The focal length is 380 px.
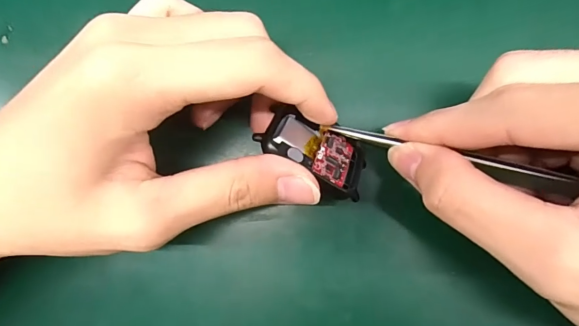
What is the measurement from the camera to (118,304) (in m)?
0.178

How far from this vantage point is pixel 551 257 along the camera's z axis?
115 mm

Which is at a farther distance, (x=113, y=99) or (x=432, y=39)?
(x=432, y=39)

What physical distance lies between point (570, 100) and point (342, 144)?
8.3 centimetres

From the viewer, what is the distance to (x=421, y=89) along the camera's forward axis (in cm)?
18.1

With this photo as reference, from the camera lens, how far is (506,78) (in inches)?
5.26

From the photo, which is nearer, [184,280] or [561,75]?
[561,75]

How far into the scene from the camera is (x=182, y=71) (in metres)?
0.122

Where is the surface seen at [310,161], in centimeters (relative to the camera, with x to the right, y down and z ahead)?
(0.8, -0.1, 15.5)

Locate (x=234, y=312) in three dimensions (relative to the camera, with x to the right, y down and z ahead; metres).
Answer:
(-0.025, 0.067, 0.172)

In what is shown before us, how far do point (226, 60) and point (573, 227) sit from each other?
11.7cm

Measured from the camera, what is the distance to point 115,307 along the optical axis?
17.9cm

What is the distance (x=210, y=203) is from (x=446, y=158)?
0.086 m

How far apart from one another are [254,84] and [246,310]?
10.3cm

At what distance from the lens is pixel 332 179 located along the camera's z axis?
0.514ft

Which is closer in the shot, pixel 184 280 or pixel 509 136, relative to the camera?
pixel 509 136

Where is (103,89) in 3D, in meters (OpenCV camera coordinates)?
(-0.057, -0.022, 0.114)

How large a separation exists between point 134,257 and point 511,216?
0.153 metres

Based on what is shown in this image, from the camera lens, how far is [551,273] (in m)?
0.116

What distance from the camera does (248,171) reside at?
5.58 inches

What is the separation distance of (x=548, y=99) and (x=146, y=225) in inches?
5.30
